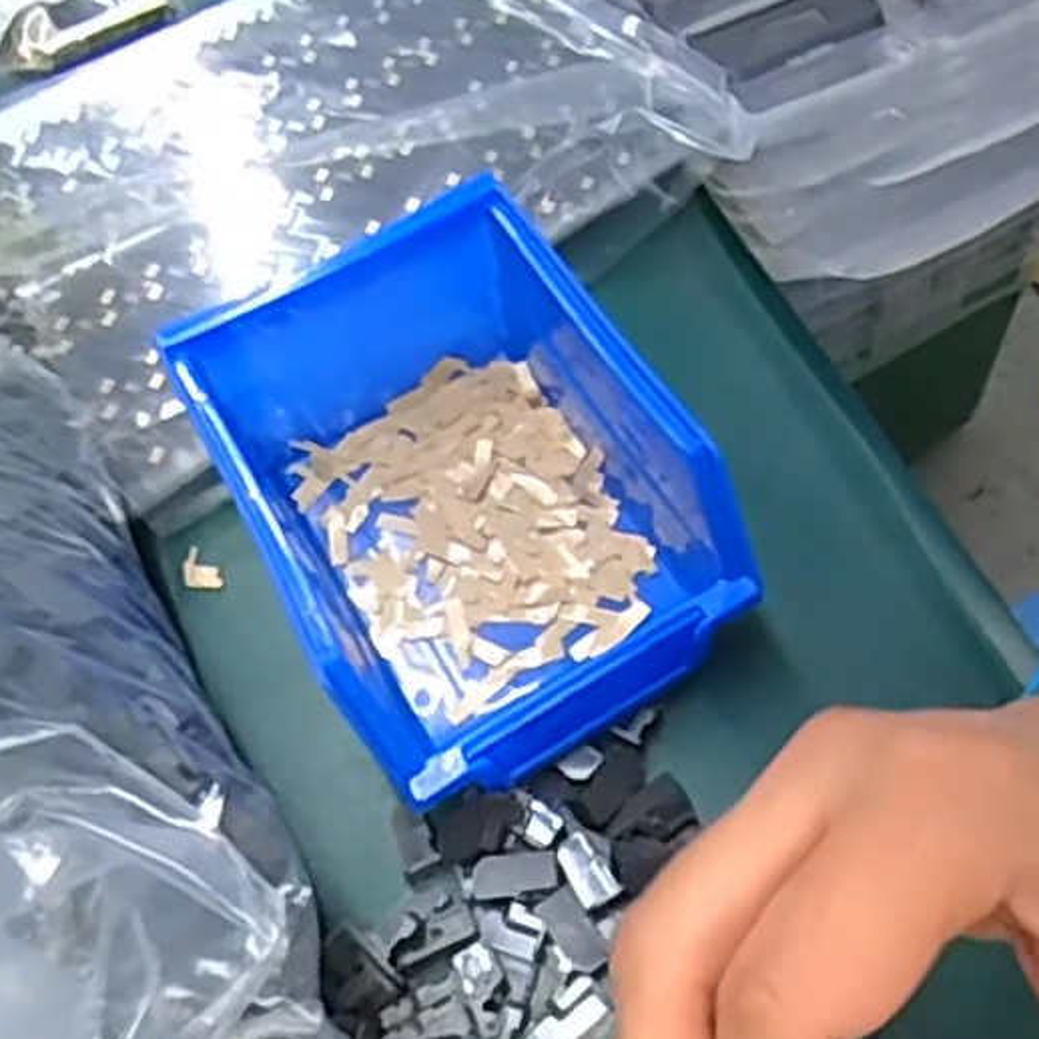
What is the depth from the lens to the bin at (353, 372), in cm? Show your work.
Edges: (356, 242), (600, 731)
Physical size across the view ~ 15.4 cm
Apparent size = sqrt((600 - 356)**2 + (731 - 242)**2) = 546 px
Focal length ~ 1210 px
Depth = focal length * physical size / apparent size = 1210 * 15.4 / 546 = 34.1 cm
